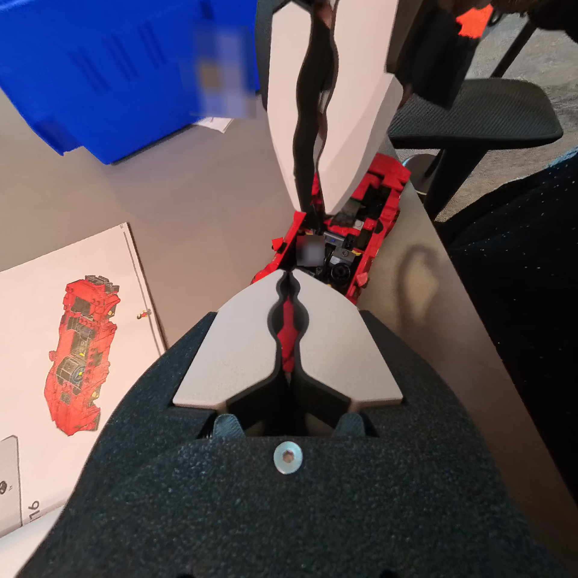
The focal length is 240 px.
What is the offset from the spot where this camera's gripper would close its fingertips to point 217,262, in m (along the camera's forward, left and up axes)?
(0.050, 0.057, 0.013)

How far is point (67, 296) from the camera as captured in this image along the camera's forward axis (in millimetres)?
189

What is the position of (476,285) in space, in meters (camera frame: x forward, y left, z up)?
(0.189, -0.146, 0.002)

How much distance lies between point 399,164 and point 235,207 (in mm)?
133

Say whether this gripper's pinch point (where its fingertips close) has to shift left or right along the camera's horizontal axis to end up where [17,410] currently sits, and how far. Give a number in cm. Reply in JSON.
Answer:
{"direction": "left", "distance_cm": 18.2}

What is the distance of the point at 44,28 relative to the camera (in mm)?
139

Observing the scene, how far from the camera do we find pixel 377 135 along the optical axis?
0.102m

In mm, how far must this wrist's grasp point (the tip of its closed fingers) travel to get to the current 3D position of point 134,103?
194

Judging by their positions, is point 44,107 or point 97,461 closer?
point 97,461

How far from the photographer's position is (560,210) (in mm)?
179

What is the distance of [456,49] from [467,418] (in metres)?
0.137

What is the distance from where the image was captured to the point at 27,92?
0.156 metres

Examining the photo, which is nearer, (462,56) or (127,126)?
(462,56)

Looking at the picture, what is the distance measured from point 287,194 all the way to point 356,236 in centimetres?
7.6

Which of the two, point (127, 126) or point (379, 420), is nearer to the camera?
point (379, 420)

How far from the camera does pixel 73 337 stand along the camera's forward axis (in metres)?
0.179

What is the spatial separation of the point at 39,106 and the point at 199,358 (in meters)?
0.222

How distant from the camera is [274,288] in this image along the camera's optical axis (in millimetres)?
109

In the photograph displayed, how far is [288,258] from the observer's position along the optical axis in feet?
0.563

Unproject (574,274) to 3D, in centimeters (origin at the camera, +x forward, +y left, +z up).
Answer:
(16.0, -18.8, 1.0)

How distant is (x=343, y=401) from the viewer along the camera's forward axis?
6.4cm

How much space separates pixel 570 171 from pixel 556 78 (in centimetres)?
179.1

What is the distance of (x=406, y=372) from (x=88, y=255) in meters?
0.243

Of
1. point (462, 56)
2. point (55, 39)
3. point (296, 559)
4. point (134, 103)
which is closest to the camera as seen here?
point (296, 559)

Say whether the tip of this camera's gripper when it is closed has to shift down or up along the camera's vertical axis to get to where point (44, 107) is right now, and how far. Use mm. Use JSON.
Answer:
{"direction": "up", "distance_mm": 116}

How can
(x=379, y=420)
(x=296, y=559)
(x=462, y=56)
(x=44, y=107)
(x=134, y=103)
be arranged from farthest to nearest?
(x=134, y=103) > (x=44, y=107) > (x=462, y=56) > (x=379, y=420) > (x=296, y=559)

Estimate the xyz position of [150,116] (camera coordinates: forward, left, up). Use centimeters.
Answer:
(21.0, 12.0, 14.9)
